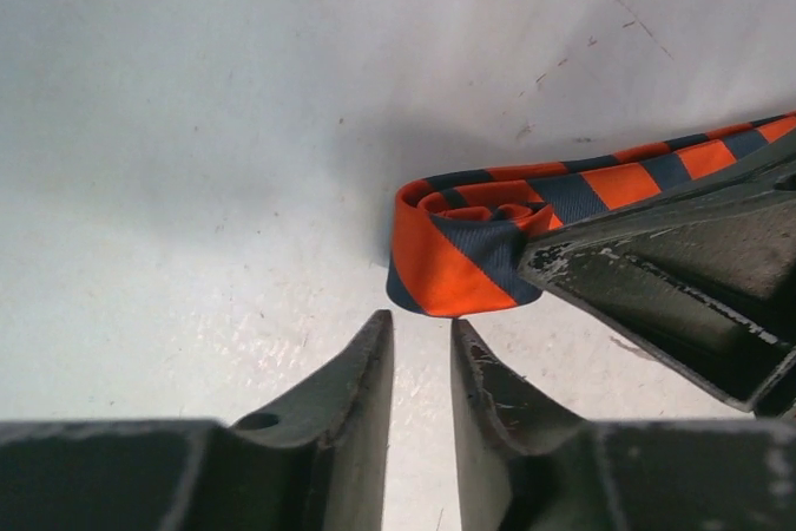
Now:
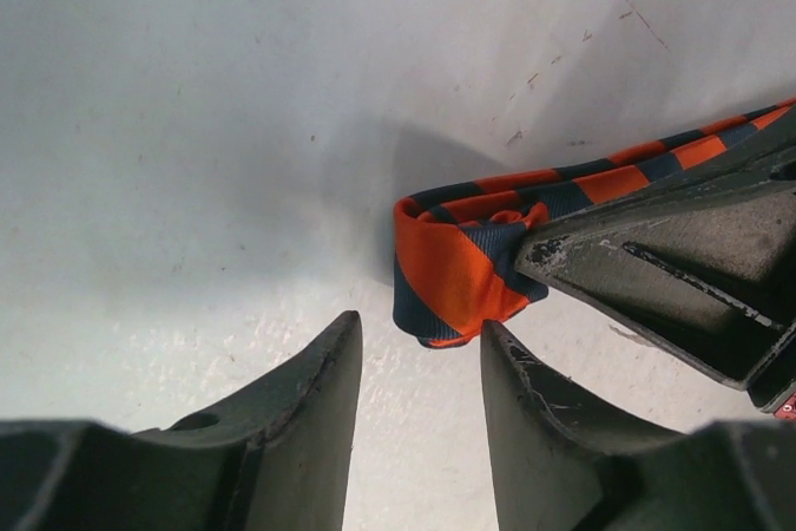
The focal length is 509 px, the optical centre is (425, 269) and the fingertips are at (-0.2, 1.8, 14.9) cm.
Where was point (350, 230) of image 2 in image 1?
[368, 206]
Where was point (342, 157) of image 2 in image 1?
[365, 139]
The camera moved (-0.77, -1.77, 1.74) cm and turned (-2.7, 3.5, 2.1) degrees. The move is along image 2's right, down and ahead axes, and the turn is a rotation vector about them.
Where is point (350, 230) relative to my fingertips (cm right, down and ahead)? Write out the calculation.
In image 1: (368, 206)
Lens distortion: small
Without the rotation = (368, 206) rotated by (2.7, -3.5, -2.1) degrees = (333, 184)
Shift in y = 184 - 230 = -46 px
Pixels from centre = 184 - 269 = -85 px
Depth = (focal length × move down - pixels from centre × move ahead) / shift = (509 × (-1.77) - (-85) × 1.74) / (-46) = (-900.93 - (-147.9)) / (-46) = -753.03 / (-46) = 16.4 cm
Right of the camera = (x - centre x) × depth / focal length = (350 - 425) × 16.4 / 509 = -2.4 cm
Down from the camera = (y - centre y) × depth / focal length = (230 - 269) × 16.4 / 509 = -1.3 cm
Offset = (right, down, depth) - fingertips = (-2.4, -1.3, 16.4) - (-0.2, 1.8, 14.9) = (-2.2, -3.1, 1.5) cm
Between the fingers? no
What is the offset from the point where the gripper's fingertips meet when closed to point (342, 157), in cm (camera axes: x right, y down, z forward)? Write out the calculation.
In image 1: (365, 139)
Lens distortion: small
Without the rotation = (365, 139) rotated by (2.7, -3.5, -2.1) degrees = (327, 115)
Shift in y = 115 - 157 = -42 px
Pixels from centre = 115 - 269 = -154 px
Depth = (focal length × move down - pixels from centre × move ahead) / shift = (509 × (-1.77) - (-154) × 1.74) / (-42) = (-900.93 - (-267.96)) / (-42) = -632.97 / (-42) = 15.1 cm
Right of the camera = (x - centre x) × depth / focal length = (342 - 425) × 15.1 / 509 = -2.5 cm
Down from the camera = (y - centre y) × depth / focal length = (157 - 269) × 15.1 / 509 = -3.3 cm
Offset = (right, down, depth) - fingertips = (-2.5, -3.3, 15.1) - (-0.2, 1.8, 14.9) = (-2.3, -5.1, 0.2) cm
Between the fingers? no
